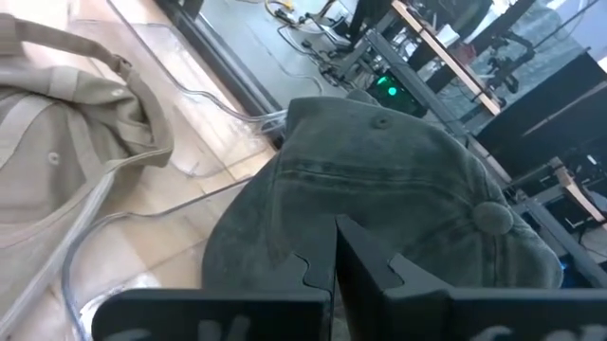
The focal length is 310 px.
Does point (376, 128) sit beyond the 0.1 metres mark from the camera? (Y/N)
Y
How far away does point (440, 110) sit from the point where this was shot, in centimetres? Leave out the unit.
279.9
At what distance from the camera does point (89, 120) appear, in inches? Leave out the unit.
10.3
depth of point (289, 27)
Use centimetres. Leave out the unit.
319.6
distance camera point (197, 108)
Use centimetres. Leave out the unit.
37.7
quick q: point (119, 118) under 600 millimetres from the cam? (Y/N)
Y
